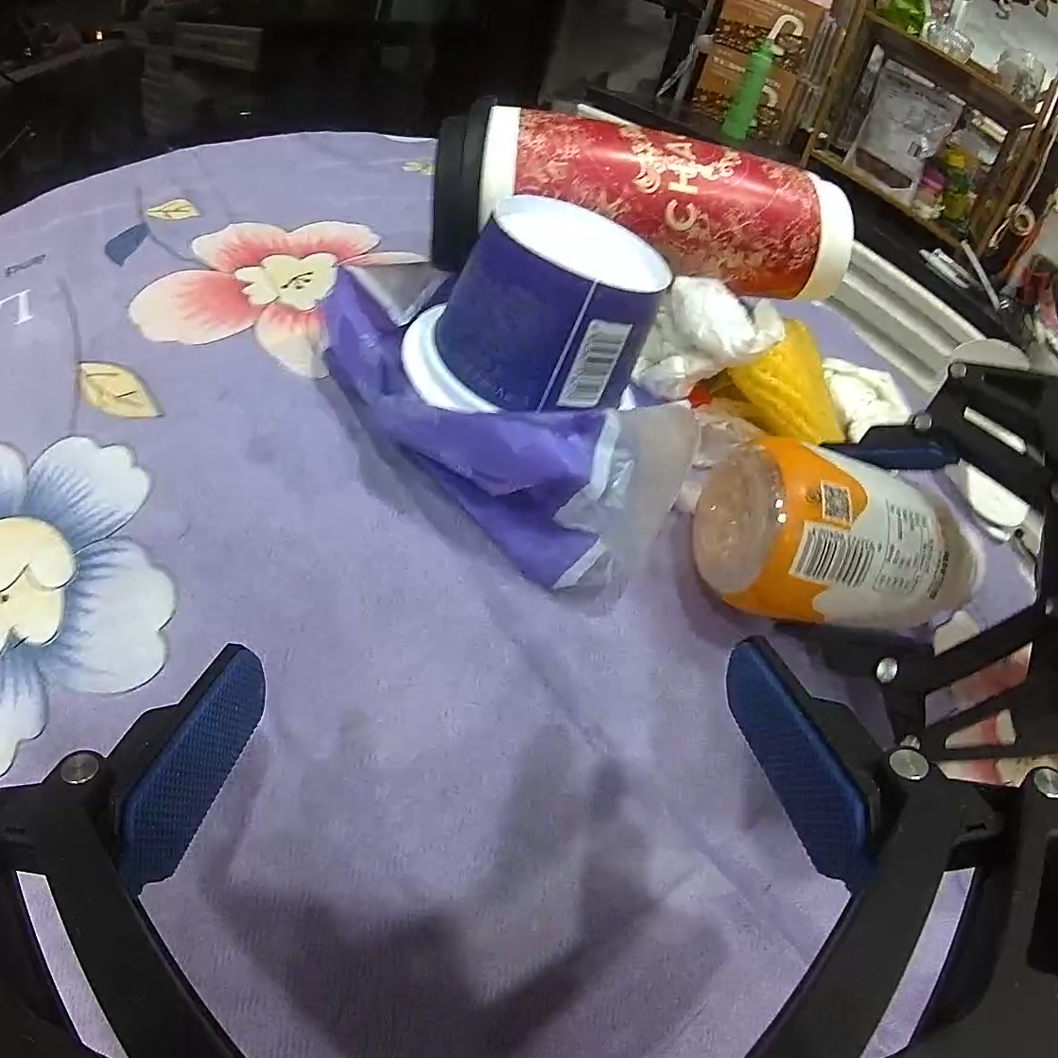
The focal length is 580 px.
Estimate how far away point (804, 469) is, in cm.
16.3
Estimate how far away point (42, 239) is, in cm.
26.8
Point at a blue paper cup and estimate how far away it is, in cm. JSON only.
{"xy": [545, 321], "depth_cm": 16.3}
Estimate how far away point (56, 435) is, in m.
0.180
